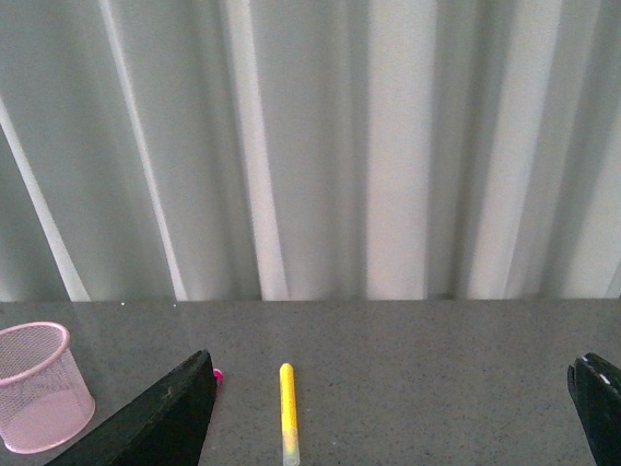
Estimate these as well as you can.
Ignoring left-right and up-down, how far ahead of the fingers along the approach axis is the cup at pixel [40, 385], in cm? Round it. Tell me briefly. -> The cup at pixel [40, 385] is 21 cm ahead.
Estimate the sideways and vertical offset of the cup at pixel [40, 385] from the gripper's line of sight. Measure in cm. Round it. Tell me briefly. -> Roughly 29 cm left and 22 cm down.
